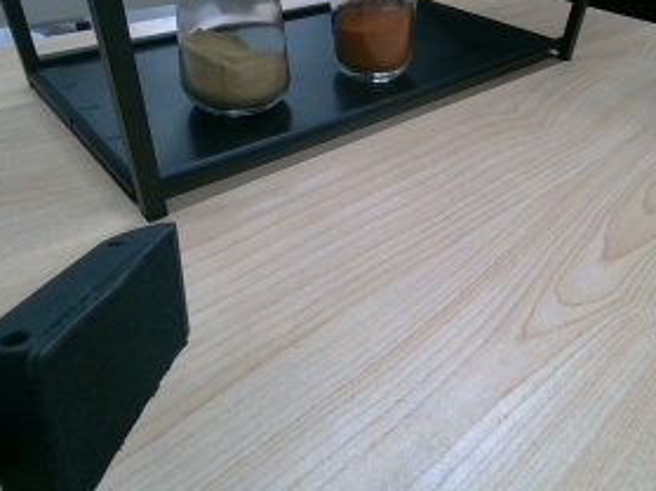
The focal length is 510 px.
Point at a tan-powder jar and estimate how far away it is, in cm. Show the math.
Position in the image: (229, 34)
Edges: (176, 24), (280, 18)
Apparent size = √((280 − 176)² + (24 − 18)²) = 104 px
Actual size ≈ 5.8 cm
Depth = focal length × actual size ÷ apparent size = 510 × 5.8 ÷ 104 = 28.4 cm
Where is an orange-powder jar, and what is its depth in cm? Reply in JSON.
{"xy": [377, 10], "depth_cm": 34.4}
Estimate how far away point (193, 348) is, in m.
0.184
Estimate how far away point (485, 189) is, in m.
0.282
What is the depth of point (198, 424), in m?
0.160
